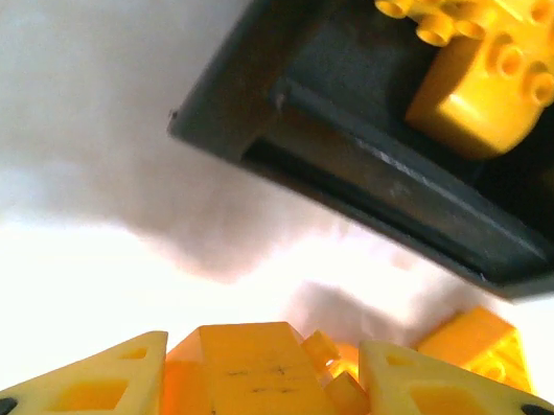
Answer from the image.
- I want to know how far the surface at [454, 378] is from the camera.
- ~7.3 cm
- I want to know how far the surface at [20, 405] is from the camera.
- ~6.1 cm
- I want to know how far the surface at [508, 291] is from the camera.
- ~12.5 cm
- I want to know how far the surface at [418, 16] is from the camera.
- ~11.5 cm
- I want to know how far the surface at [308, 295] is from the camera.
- ~14.7 cm
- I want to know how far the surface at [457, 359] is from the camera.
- ~15.3 cm
